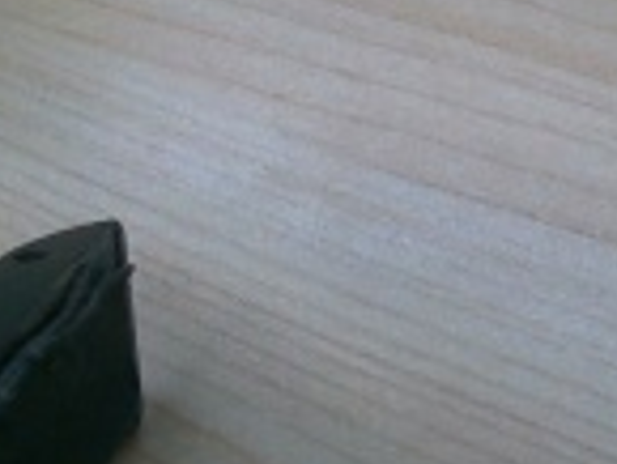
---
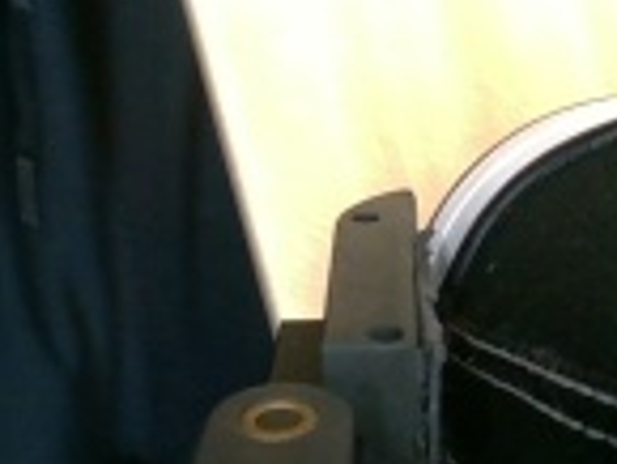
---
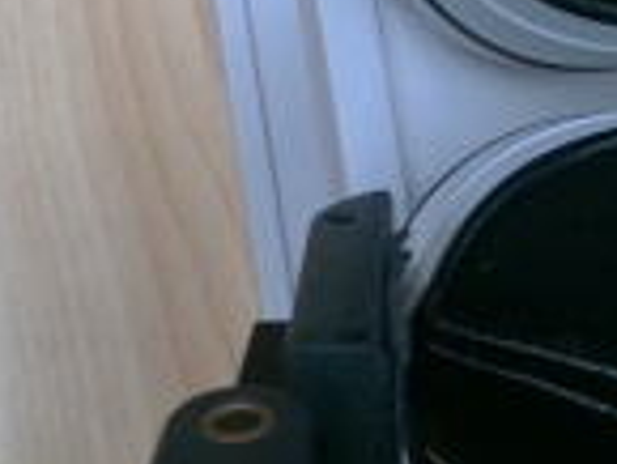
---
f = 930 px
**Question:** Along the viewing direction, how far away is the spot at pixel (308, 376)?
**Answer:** about 8.0 centimeters

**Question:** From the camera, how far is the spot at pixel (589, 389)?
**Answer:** about 7.7 centimeters

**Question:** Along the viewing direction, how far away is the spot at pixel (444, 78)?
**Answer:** about 14.4 centimeters

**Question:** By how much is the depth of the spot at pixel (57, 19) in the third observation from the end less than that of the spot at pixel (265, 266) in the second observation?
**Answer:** 6.8 centimeters

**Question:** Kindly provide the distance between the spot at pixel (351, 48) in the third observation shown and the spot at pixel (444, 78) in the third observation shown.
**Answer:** about 1.6 centimeters

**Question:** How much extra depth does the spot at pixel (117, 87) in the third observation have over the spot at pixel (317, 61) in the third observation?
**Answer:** about 15.5 centimeters

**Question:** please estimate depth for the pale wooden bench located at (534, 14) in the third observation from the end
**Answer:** about 12.9 centimeters

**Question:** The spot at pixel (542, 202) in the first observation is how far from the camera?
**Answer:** about 11.5 centimeters

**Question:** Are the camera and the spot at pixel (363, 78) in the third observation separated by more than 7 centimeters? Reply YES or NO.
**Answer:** YES

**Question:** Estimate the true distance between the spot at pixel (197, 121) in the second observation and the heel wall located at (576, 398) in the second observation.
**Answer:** about 21.3 centimeters

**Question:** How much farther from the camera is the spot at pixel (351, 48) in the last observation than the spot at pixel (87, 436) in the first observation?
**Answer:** 6.2 centimeters

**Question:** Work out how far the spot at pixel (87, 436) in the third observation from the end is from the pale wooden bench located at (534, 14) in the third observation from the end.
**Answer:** about 8.5 centimeters

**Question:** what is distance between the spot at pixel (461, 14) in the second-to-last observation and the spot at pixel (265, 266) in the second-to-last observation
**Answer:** about 7.0 centimeters

